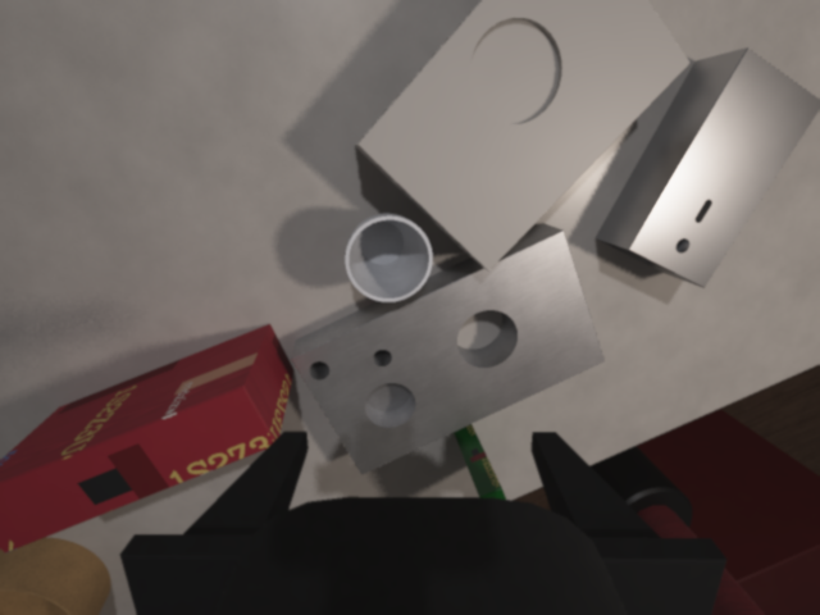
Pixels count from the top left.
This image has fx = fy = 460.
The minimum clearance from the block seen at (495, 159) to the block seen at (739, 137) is 3.8cm.
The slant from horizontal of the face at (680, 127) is 90°.
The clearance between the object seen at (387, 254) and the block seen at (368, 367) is 1.4cm.
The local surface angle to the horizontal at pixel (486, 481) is 90°.
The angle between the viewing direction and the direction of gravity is 20°.
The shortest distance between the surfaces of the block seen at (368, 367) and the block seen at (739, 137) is 3.5cm.
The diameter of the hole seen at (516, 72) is 5.5cm.
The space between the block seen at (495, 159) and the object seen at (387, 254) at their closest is 1.0cm.
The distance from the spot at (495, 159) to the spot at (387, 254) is 10.7cm.
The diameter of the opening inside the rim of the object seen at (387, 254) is 5.0cm.
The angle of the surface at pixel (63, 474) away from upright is 90°.
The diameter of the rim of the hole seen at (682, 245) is 1.1cm.
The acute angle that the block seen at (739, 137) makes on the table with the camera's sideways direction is 65°.
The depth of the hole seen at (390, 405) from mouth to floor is 2.3cm.
